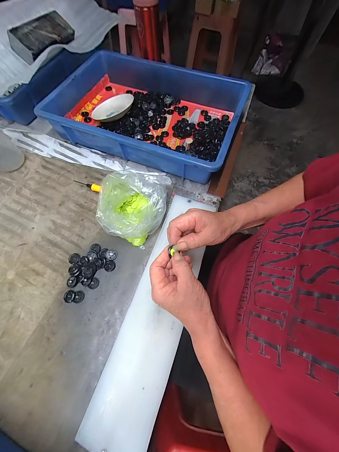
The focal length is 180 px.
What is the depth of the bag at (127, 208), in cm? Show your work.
Opposite edges: (136, 172), (136, 246)
Physical span ~ 14.4 cm
Span in pixels = 246 - 172 = 74 px
Depth = focal length * physical span / span in pixels = 180 * 14.4 / 74 = 35.0 cm
